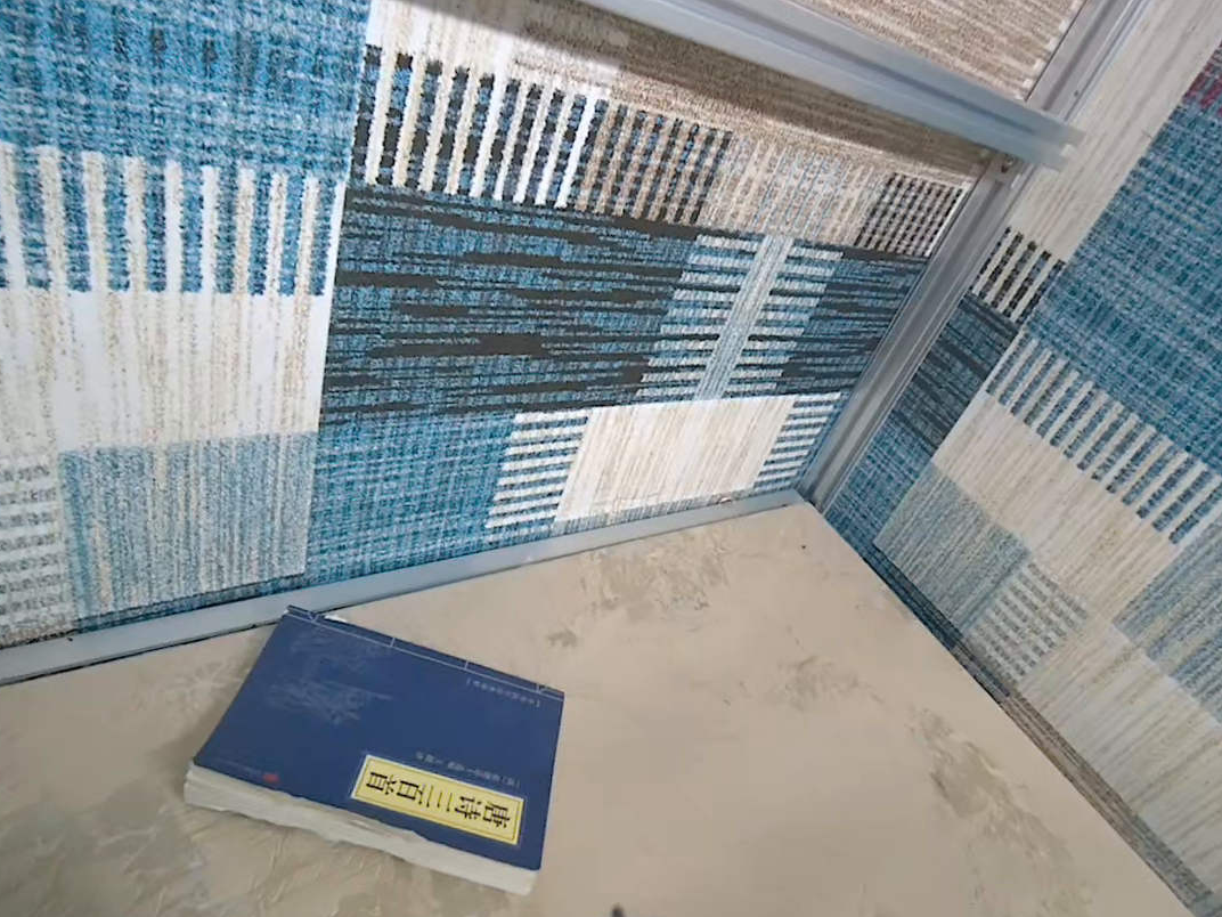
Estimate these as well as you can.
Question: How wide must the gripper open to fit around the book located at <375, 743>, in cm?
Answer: 12.5 cm

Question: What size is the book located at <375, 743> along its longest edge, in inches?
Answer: 7.2 in

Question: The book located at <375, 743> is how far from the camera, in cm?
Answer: 43.7 cm

